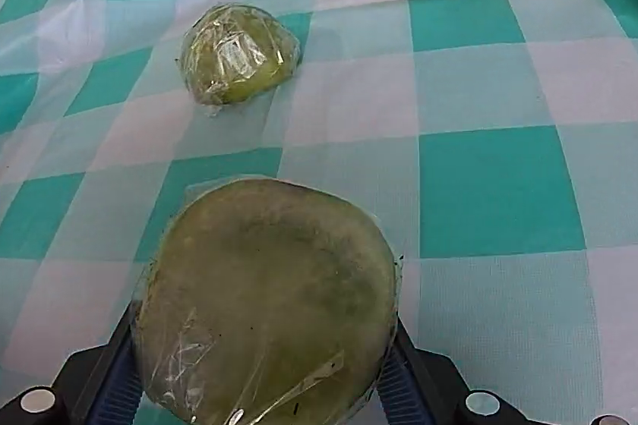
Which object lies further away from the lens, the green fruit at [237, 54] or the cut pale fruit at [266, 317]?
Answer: The green fruit.
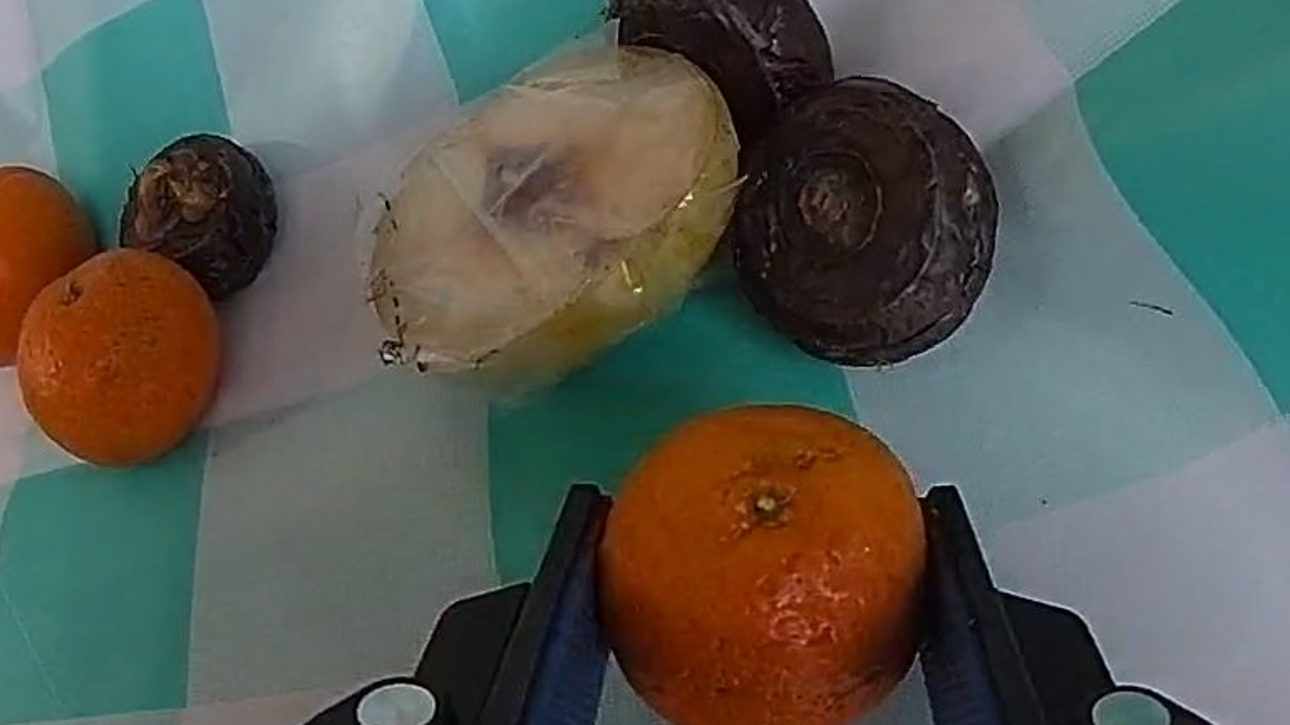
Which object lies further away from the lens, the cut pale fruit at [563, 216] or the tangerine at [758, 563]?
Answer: The cut pale fruit.
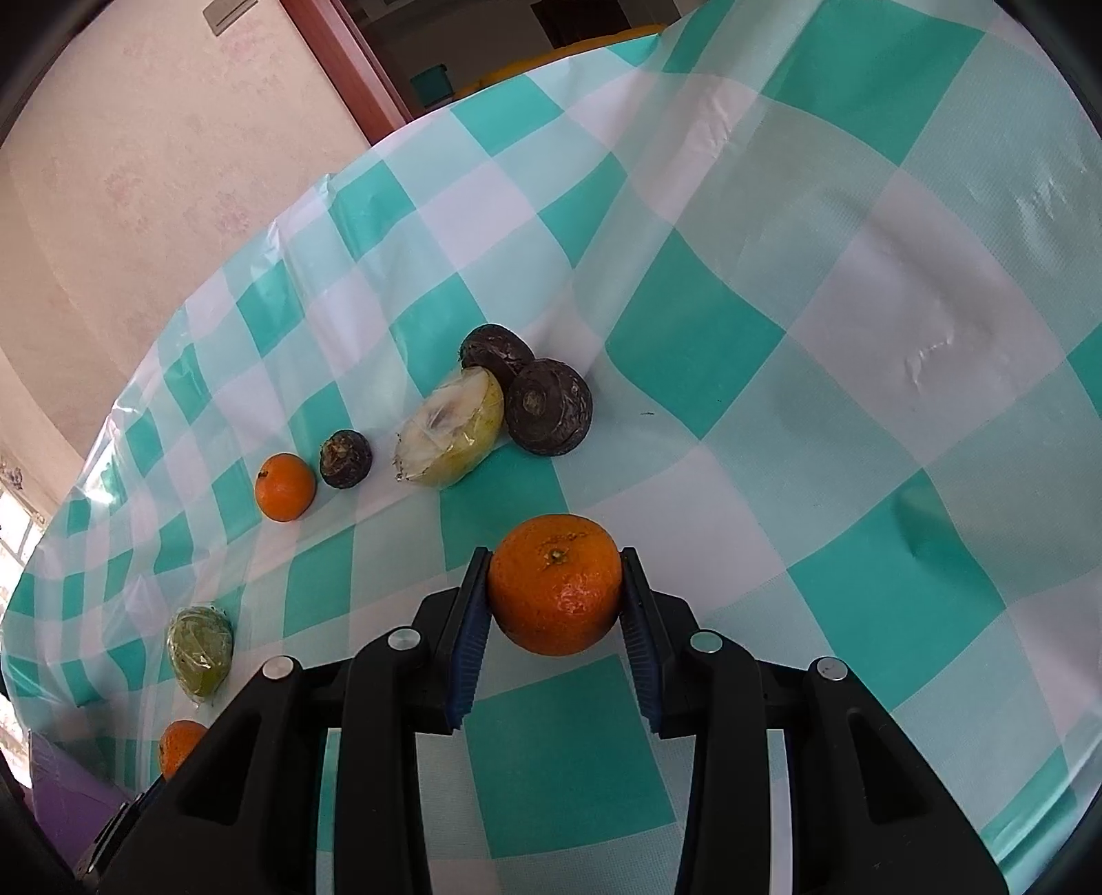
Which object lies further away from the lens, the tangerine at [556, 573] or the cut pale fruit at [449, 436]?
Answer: The cut pale fruit.
